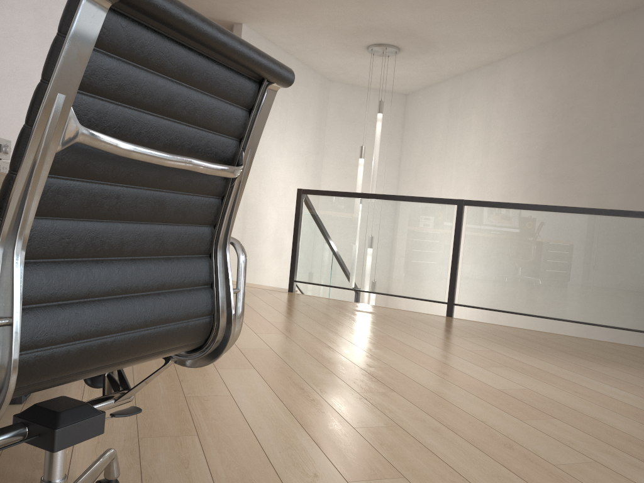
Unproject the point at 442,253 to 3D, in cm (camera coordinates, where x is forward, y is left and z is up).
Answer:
(478, -103, -11)

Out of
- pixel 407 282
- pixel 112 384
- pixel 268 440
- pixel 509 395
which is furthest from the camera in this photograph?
pixel 407 282

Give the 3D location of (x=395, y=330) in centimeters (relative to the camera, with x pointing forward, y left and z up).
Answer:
(389, -51, -62)

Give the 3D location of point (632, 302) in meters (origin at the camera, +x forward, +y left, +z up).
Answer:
(4.18, -2.33, -0.46)

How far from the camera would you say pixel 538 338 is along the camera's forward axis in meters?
4.11

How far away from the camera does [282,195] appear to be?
22.9 feet

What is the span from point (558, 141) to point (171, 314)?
5.16m

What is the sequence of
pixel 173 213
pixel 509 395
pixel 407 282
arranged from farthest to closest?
pixel 407 282, pixel 509 395, pixel 173 213

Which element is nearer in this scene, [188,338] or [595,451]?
[188,338]

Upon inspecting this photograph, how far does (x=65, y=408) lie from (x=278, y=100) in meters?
6.05

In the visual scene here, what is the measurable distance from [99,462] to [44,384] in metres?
0.51

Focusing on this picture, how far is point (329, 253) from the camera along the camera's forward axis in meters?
5.23

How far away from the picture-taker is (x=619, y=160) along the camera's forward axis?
4668 mm

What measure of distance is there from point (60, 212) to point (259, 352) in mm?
2239

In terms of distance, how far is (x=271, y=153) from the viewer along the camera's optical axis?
664 centimetres

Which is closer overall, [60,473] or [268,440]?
[60,473]

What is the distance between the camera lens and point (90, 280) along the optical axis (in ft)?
2.69

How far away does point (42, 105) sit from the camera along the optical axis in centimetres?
66

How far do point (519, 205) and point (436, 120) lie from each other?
10.7 ft

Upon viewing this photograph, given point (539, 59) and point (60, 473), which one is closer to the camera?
point (60, 473)

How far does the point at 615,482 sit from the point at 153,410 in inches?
59.4

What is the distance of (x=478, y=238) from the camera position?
15.3ft

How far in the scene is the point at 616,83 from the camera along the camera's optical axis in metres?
4.76
